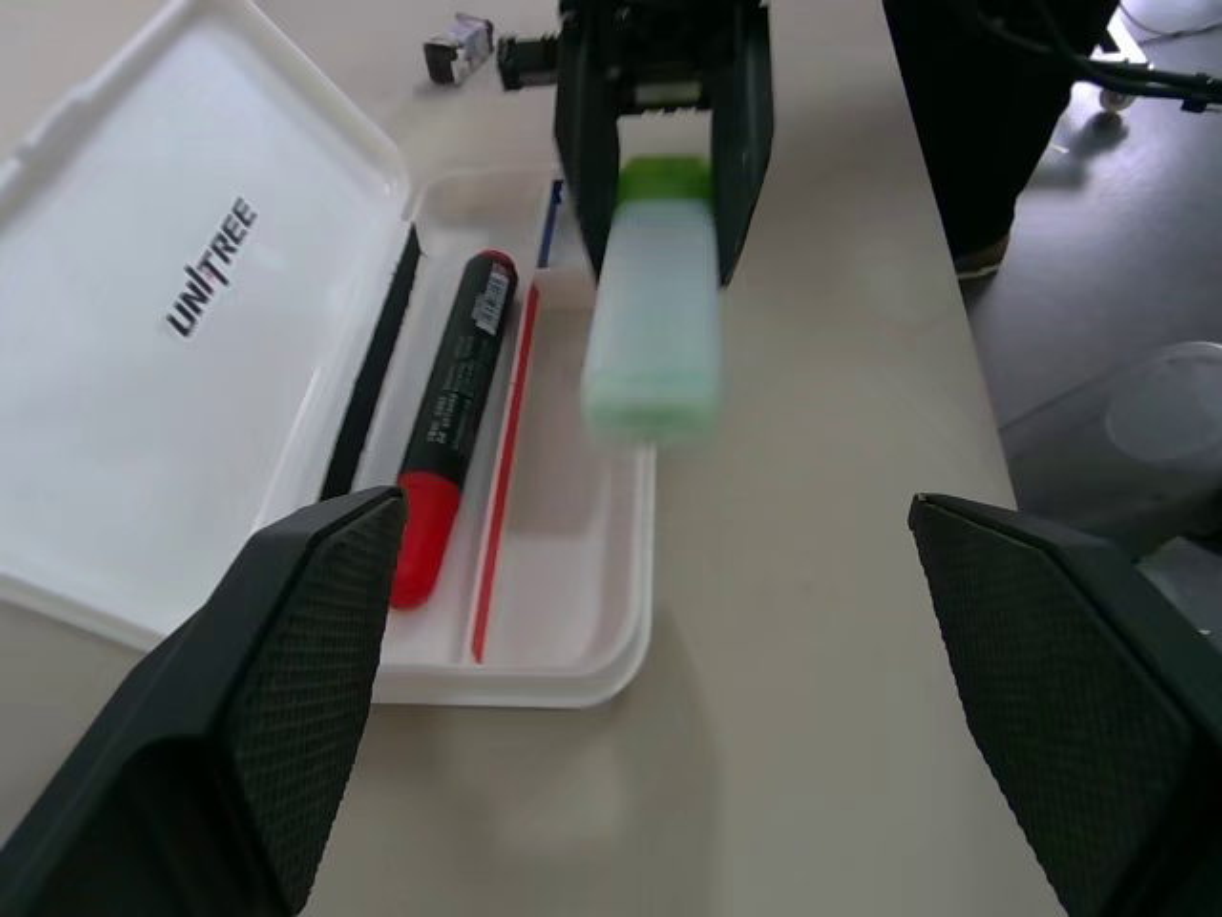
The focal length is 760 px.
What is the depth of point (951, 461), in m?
0.20
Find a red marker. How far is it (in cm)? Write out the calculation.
Location: (442, 423)
Endpoints: (414, 422), (475, 439)
Apparent span = √((475 - 414)² + (439 - 422)²) = 63 px
Actual span ≈ 1.7 cm
Distance from the camera = focal length · actual span / apparent span = 760 · 1.7 / 63 = 20.5 cm
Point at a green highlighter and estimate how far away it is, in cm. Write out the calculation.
Location: (653, 316)
Endpoints: (596, 298), (718, 298)
Apparent span = 718 - 596 = 122 px
Actual span ≈ 2.6 cm
Distance from the camera = focal length · actual span / apparent span = 760 · 2.6 / 122 = 16.2 cm
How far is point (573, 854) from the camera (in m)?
0.15
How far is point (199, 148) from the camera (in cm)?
21.1
